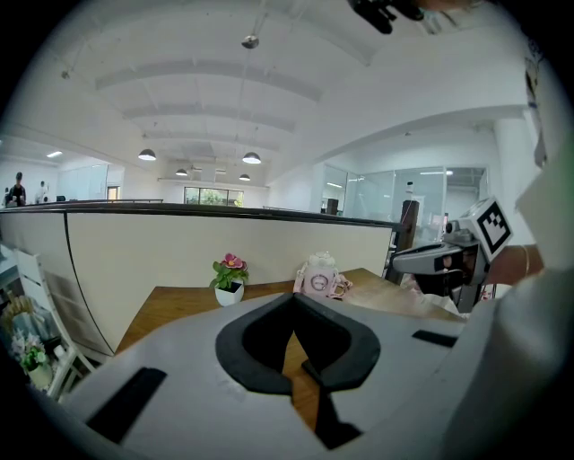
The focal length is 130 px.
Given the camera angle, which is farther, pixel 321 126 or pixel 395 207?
pixel 395 207

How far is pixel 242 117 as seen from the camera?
2.817 m

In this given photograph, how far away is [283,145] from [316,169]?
1.687 m

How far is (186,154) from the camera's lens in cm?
395.8

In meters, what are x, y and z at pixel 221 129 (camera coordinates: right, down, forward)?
(-1.988, -2.842, 3.209)

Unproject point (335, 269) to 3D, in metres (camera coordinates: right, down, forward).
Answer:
(0.159, 0.146, 0.441)

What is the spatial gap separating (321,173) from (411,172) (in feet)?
7.465

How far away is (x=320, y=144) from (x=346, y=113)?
0.825m

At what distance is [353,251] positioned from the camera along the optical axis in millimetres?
677

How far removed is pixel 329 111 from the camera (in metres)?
2.116

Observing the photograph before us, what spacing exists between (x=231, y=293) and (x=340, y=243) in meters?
0.511

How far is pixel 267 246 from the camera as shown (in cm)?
48.6

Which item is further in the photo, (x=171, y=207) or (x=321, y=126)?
(x=321, y=126)

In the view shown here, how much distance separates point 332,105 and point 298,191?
7.331 feet

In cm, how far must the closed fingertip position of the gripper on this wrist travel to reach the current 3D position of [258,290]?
40.6

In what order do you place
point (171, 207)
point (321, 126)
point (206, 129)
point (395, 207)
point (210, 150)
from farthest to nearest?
point (210, 150) → point (206, 129) → point (395, 207) → point (321, 126) → point (171, 207)

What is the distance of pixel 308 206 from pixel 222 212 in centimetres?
298.9

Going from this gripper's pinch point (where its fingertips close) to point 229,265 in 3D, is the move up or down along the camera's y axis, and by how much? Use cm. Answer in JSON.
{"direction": "down", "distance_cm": 5.5}

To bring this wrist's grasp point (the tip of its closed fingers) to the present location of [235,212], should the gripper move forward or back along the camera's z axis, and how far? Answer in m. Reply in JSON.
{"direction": "forward", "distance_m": 0.326}

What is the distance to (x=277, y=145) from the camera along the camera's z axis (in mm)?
4060

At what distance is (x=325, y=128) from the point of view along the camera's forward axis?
2317 mm

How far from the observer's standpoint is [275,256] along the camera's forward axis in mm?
505

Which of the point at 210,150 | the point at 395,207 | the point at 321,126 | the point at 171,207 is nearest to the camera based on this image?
the point at 171,207

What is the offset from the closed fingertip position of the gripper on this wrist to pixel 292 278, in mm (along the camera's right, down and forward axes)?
(5, 165, 442)

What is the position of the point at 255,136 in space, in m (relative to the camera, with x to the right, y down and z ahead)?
(-1.054, -2.758, 3.589)

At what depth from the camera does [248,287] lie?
1.528ft

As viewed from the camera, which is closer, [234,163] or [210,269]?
[210,269]
